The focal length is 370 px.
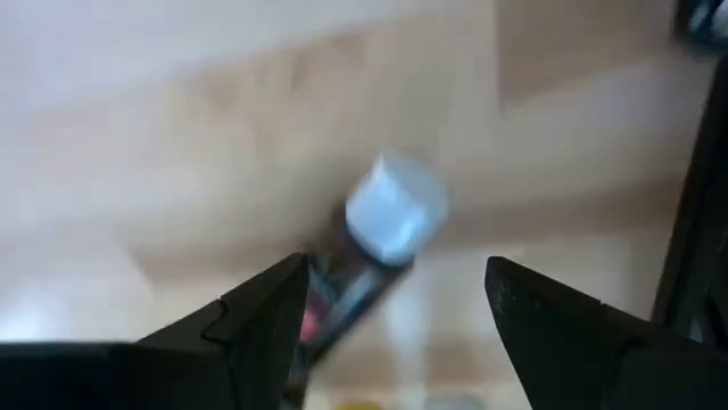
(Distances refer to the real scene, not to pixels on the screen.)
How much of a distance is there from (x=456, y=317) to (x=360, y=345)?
0.167 feet

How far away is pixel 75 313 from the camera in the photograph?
0.188 m

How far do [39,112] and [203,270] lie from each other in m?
0.082

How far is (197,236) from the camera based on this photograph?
0.502 ft

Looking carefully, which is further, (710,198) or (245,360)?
(710,198)

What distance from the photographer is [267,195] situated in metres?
0.139

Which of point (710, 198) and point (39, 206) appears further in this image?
point (39, 206)

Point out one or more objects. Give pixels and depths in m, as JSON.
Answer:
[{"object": "white-capped bottle", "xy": [380, 234], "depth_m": 0.114}]

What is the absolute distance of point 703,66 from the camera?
10.4 cm

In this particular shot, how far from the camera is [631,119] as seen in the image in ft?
0.371

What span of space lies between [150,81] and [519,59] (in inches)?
4.49

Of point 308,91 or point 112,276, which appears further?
point 112,276

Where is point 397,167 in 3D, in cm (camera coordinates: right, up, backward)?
(1.0, 1.3, -11.8)

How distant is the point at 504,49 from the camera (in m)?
0.105

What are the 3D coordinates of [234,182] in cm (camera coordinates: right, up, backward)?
(-4.9, 0.9, -13.7)

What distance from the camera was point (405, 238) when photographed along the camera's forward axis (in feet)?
0.373

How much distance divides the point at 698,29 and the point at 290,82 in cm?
10.1

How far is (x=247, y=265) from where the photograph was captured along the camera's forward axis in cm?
16.0
